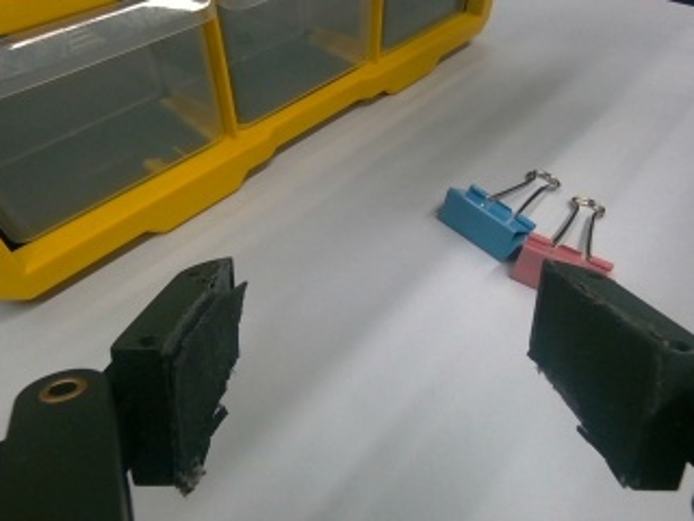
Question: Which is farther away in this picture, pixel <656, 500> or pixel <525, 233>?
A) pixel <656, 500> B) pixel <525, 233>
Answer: B

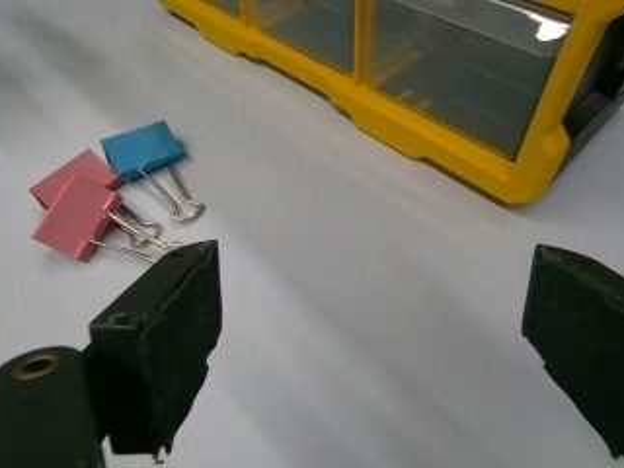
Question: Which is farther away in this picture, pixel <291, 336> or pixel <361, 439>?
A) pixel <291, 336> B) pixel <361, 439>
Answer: A

